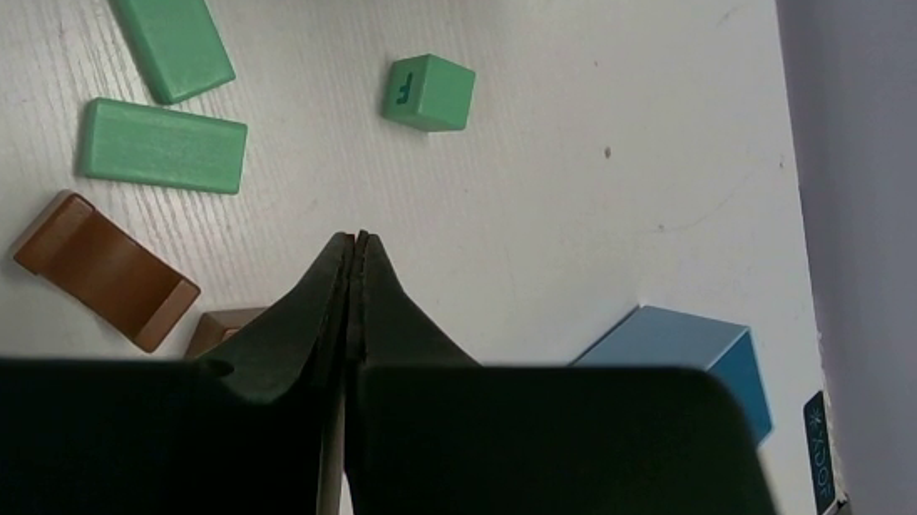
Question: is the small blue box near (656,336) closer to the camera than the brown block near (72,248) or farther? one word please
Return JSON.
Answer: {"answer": "farther"}

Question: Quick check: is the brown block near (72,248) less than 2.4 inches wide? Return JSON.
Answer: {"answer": true}

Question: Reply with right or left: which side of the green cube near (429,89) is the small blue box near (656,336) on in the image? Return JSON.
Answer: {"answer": "right"}

